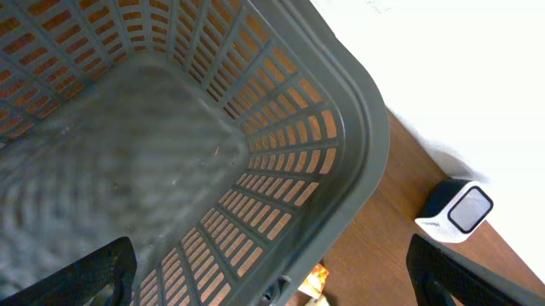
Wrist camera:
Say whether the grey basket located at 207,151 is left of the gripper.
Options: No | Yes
Yes
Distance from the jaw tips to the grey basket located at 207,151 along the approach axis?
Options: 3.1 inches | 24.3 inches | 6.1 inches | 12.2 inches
12.2 inches
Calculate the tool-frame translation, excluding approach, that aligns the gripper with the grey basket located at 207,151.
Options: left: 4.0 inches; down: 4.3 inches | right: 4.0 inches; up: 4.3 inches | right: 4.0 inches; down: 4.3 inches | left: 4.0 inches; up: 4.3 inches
left: 4.0 inches; down: 4.3 inches
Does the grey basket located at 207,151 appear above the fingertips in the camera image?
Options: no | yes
yes
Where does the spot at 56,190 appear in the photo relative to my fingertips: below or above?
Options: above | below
above
